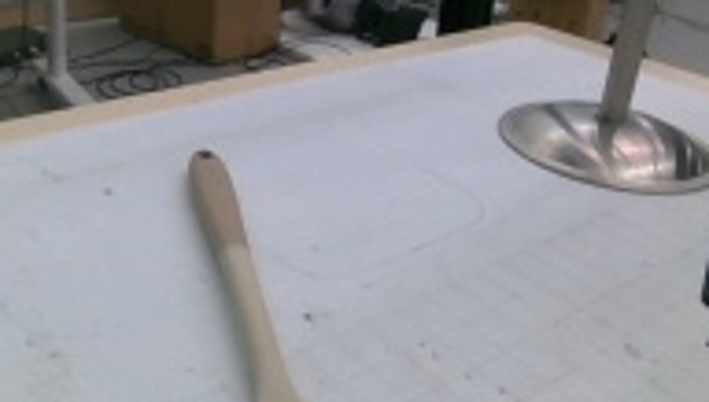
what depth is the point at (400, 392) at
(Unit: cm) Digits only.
34.4
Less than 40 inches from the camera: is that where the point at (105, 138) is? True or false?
True.
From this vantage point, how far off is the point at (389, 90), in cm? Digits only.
65.3
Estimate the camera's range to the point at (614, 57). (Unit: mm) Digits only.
568
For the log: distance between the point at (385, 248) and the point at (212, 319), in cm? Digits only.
11.2
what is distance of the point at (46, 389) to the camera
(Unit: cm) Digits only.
31.8
